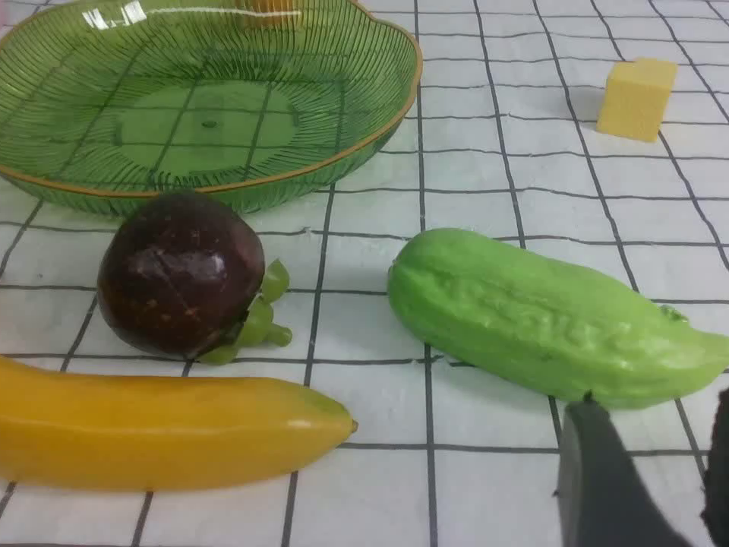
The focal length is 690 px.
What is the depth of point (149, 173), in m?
0.371
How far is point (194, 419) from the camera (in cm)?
22.1
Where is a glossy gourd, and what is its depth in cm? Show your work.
Pixel: (544, 318)
Opposite edges: (390, 269), (712, 382)
Span in the image = √((712 − 390)² + (382 − 269)²) = 341 px
True span ≈ 12.3 cm
Distance from the camera = focal length × true span / span in the image = 690 × 12.3 / 341 = 24.9 cm
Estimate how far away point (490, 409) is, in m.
0.264
